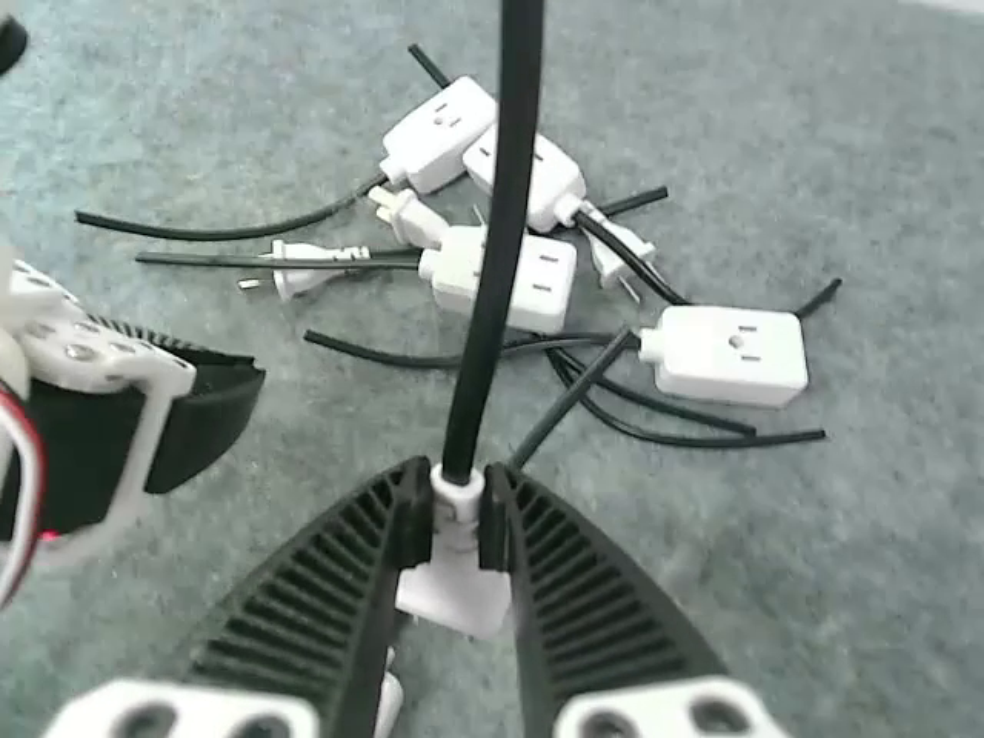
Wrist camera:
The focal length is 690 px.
Input: What is the length of the white plug at pixel [723, 354] at its widest or tallest, whichever is longer?
(a) 9 cm (b) 6 cm
Output: (b)
Input: To grasp the white plug at pixel [723, 354], what opening width is needed?
(a) 1 cm (b) 2 cm (c) 3 cm
Output: (c)
Input: Tell me the distance from the camera to the white plug at pixel [723, 354].
(a) 24 cm (b) 11 cm
Output: (a)
